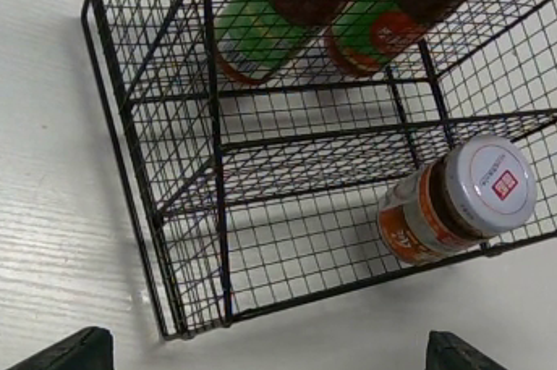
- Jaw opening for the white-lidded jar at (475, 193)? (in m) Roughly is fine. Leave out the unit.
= 0.06
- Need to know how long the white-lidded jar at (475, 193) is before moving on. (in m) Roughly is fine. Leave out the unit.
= 0.10
